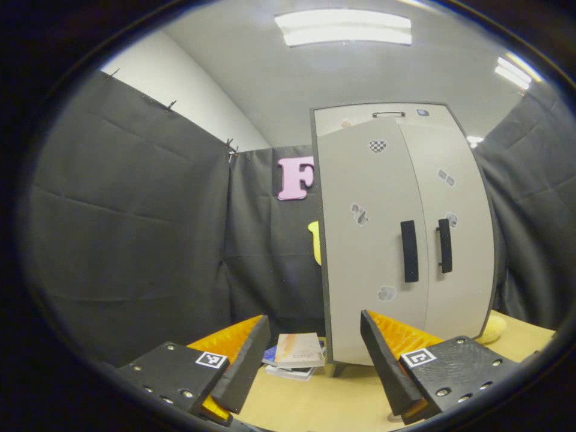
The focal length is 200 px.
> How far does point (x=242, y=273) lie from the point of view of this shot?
Approx. 34.7 in
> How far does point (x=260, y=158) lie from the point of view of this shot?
Approx. 37.0 in
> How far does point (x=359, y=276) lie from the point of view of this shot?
Approx. 14.9 in
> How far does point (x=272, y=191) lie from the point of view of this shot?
Approx. 35.7 in
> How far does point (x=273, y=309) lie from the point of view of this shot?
Approx. 32.1 in
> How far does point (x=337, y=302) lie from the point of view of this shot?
Approx. 15.5 in
